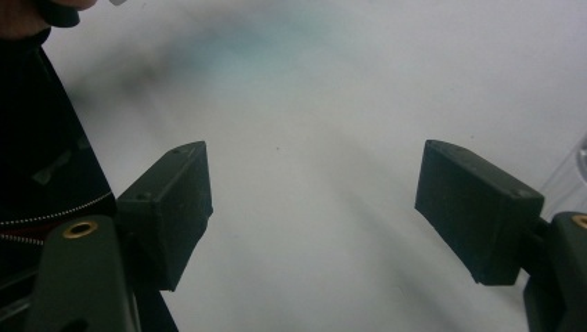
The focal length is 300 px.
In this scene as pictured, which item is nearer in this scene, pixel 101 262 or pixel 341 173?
pixel 101 262

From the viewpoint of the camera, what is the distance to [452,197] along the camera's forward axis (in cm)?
8.6

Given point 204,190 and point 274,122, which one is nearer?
point 204,190

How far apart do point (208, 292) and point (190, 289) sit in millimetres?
13

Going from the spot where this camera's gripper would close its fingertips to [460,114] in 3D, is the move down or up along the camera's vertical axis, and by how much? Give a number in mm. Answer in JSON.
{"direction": "up", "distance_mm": 35}

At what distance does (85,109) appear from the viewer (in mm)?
302

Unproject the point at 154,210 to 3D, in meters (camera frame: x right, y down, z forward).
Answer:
(-0.032, 0.010, 0.068)

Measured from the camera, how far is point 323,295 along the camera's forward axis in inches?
5.87

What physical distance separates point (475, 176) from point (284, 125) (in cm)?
14.3

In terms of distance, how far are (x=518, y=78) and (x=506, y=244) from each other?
135 mm

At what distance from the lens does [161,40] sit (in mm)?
310

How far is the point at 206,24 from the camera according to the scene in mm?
294

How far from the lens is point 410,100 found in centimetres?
18.0

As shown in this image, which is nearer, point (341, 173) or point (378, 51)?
point (341, 173)

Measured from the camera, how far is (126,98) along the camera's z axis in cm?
28.5

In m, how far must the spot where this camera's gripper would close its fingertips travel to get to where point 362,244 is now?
0.059

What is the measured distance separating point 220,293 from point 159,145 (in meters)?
0.131

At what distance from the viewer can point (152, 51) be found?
1.003 ft

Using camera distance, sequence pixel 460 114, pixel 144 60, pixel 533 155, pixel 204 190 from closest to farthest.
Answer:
pixel 204 190, pixel 533 155, pixel 460 114, pixel 144 60

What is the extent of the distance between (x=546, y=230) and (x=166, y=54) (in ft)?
1.039

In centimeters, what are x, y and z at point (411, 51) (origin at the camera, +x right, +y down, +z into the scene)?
(7.8, -7.4, 19.5)

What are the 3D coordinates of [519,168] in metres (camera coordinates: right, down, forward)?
(0.109, 0.001, 0.143)

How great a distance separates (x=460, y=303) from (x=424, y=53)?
0.146 m

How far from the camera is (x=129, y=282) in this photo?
0.184 ft

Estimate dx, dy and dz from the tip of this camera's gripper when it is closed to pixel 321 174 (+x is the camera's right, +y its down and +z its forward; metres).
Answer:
(0.008, -0.001, 0.067)

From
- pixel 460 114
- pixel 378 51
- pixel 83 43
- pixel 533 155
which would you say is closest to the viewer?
pixel 533 155

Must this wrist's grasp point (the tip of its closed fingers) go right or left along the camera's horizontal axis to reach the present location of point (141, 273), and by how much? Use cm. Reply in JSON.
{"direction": "left", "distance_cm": 4.6}
